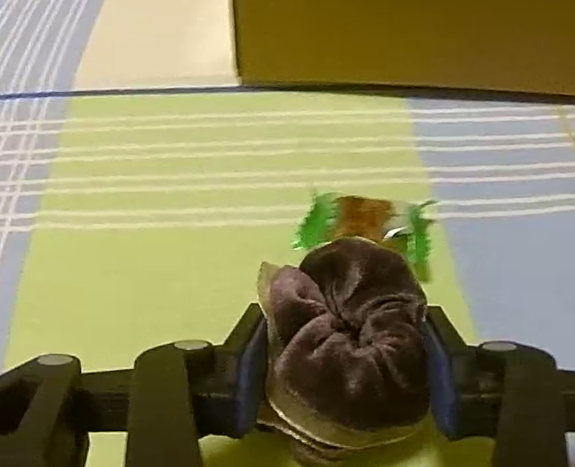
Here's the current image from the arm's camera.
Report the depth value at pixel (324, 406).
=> 12.9 cm
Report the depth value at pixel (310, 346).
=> 13.3 cm
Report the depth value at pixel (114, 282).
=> 19.9 cm
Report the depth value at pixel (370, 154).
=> 23.7 cm
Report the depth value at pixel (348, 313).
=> 13.8 cm
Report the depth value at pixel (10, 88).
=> 26.1 cm
